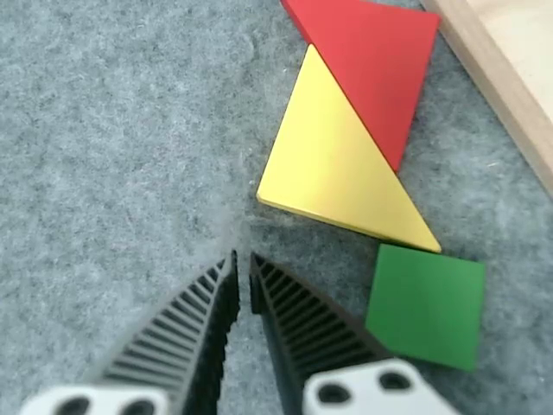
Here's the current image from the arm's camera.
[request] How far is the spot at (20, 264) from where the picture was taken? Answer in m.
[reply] Around 0.161 meters.
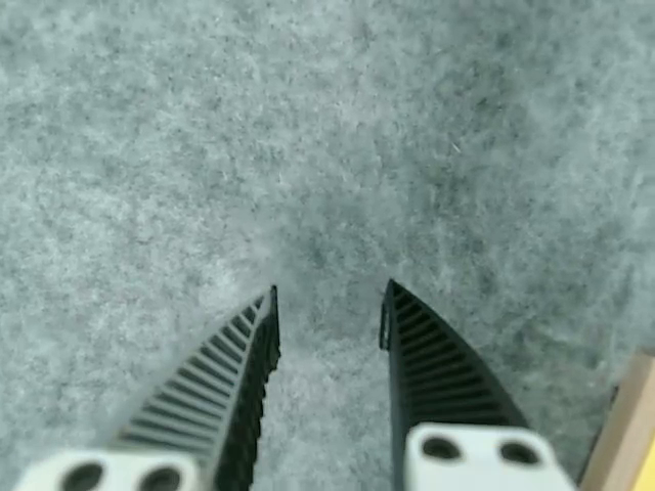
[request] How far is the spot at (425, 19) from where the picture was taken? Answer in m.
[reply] Around 0.134 meters.
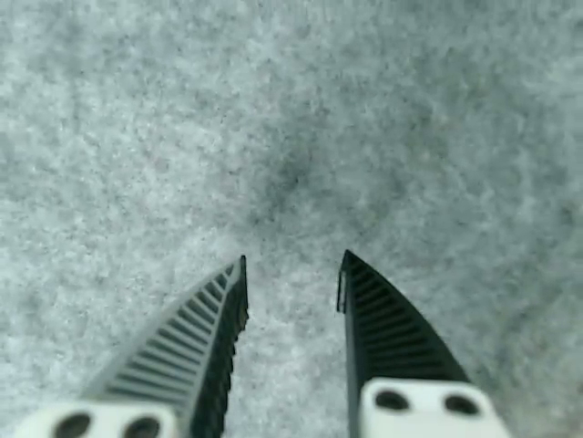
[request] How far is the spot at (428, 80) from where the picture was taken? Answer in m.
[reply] Around 0.119 meters.
